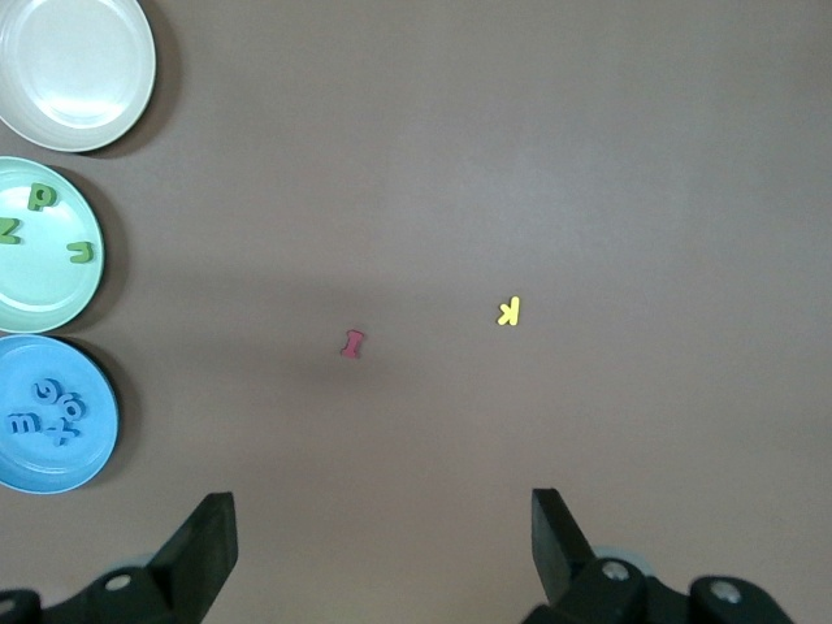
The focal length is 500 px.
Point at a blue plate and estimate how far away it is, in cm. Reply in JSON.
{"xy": [59, 410], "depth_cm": 60.9}
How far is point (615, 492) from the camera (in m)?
0.62
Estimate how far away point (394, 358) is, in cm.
60.0
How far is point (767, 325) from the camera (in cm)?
58.3
